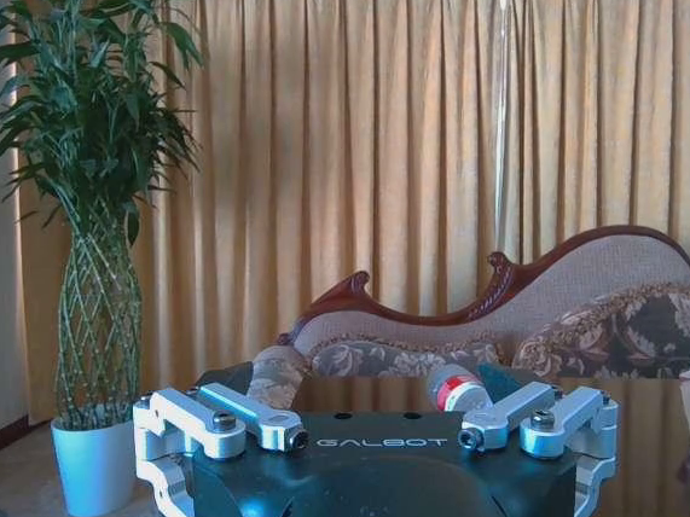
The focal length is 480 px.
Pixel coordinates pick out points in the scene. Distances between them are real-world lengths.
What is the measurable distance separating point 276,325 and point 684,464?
7.155 feet

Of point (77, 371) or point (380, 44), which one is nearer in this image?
point (77, 371)

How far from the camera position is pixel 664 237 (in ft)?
6.216

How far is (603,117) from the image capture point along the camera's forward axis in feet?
8.064

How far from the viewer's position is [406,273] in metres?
2.467

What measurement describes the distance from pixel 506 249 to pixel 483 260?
0.147 m

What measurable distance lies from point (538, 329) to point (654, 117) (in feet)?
4.721

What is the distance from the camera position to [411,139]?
8.046 ft

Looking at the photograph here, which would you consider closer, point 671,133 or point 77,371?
point 77,371

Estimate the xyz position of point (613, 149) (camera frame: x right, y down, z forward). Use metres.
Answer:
(1.390, -0.567, 2.459)

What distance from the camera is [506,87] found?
2.424m

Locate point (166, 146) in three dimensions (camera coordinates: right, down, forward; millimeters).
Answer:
(-787, -492, 2086)

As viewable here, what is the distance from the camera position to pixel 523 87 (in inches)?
95.99

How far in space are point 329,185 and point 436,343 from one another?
1064 millimetres

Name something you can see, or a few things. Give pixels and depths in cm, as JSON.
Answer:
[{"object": "bottle", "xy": [456, 391], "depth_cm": 55.4}]

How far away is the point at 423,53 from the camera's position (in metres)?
2.434

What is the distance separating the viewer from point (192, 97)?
2.462m
